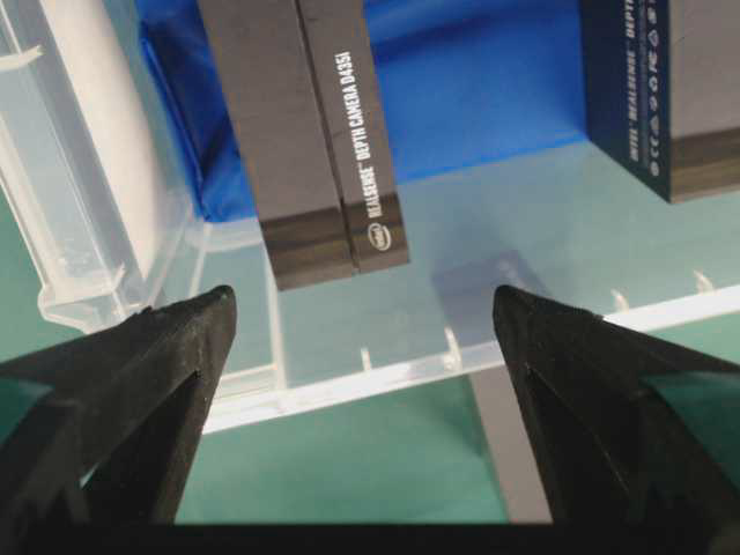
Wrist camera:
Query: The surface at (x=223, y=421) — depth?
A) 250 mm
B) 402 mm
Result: A
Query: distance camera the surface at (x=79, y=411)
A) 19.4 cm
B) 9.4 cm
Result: B
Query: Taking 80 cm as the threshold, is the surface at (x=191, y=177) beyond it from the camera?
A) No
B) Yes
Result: A
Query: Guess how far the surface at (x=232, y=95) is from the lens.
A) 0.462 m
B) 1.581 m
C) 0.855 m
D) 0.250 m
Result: D
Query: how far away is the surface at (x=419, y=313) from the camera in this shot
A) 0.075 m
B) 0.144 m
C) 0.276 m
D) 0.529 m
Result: C
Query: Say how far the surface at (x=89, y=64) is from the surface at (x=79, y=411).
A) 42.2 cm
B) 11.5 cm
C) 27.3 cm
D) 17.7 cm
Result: D
